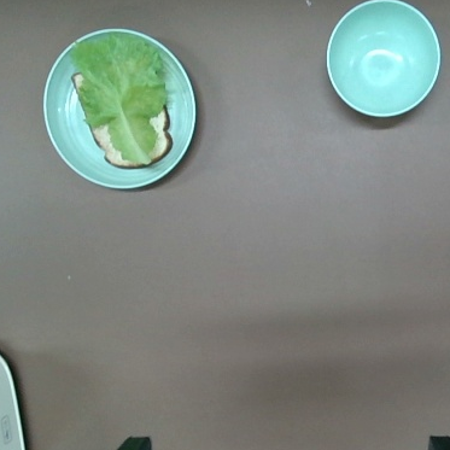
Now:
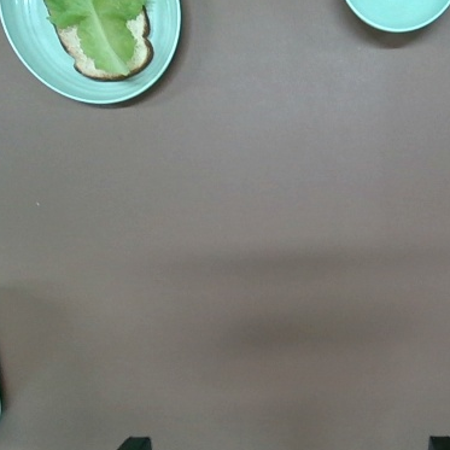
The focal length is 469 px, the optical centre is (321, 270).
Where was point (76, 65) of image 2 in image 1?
[106, 157]
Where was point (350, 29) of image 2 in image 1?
[344, 115]
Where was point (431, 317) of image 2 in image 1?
[435, 374]
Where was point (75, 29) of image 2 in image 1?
[106, 127]
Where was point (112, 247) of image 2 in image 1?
[134, 315]
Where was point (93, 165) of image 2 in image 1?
[118, 242]
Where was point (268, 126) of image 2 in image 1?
[274, 201]
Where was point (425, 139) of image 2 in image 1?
[418, 207]
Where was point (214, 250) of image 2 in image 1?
[226, 315]
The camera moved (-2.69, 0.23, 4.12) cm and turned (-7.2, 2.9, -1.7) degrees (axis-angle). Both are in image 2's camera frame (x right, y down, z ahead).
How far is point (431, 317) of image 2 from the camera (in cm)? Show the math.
In image 1: (435, 374)
Lens distortion: small
Corrected for the turn = (435, 374) rotated by (7.2, -2.9, 1.7) degrees = (406, 316)
Shift in x = 406 - 431 = -25 px
Pixels from centre = 406 - 321 = 85 px
Depth = (focal length * move right - pixels from centre * move ahead) / shift = (469 * (-2.69) - 85 * 4.12) / (-25) = (-1261.61 - 350.2) / (-25) = -1611.81 / (-25) = 64.5 cm
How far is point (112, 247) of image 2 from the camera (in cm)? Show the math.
In image 1: (134, 315)
Lens distortion: small
Corrected for the turn = (134, 315) rotated by (7.2, -2.9, 1.7) degrees = (106, 250)
Shift in x = 106 - 112 = -6 px, too small to triangulate
Depth by eye ~ 60.3 cm
